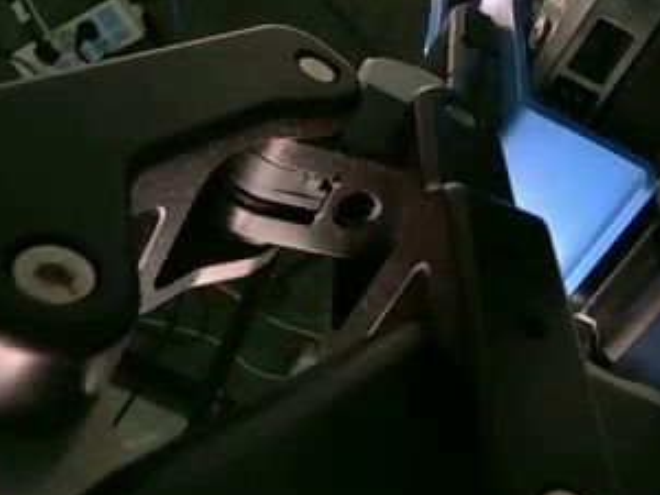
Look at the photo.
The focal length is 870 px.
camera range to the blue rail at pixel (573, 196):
0.13 metres
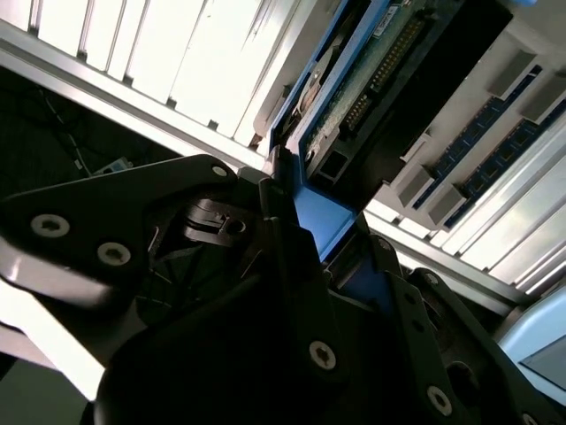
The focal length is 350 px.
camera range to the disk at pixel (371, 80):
0.11 metres
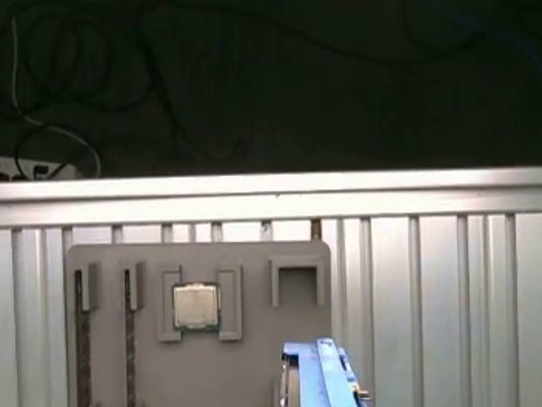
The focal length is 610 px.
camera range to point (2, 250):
0.49 metres
